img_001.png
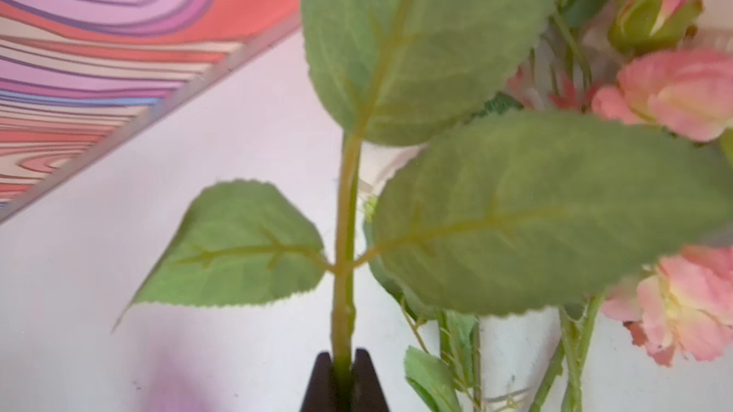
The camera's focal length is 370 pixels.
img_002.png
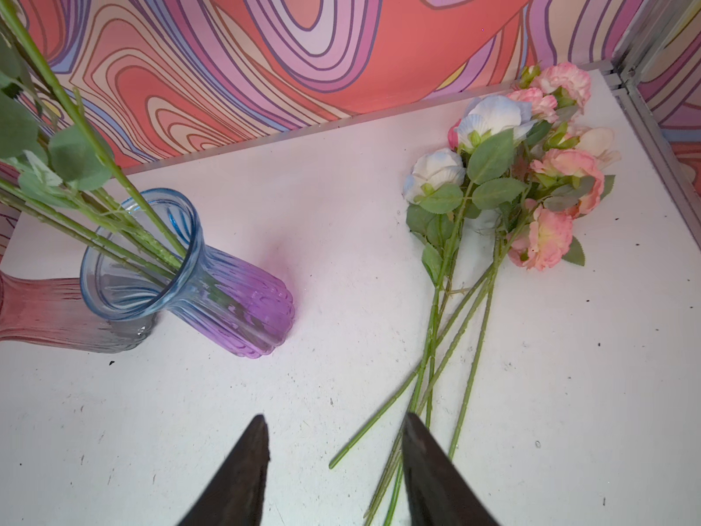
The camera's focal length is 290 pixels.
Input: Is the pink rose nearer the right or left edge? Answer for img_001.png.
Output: right
